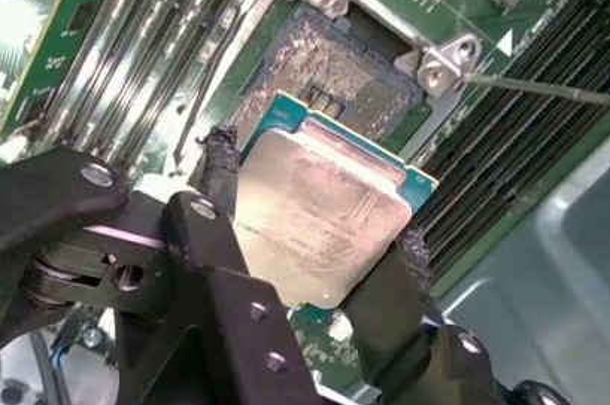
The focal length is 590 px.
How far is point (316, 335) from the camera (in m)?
0.259
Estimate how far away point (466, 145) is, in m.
0.207
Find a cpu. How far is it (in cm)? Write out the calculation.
Pixel: (324, 212)
Edge pixels: (239, 169), (383, 254)
Apparent span = sqrt((383 - 239)**2 + (254 - 169)**2) = 167 px
Actual span ~ 4.2 cm
Depth = focal length * actual span / apparent span = 590 * 4.2 / 167 = 14.8 cm
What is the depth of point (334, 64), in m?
0.193
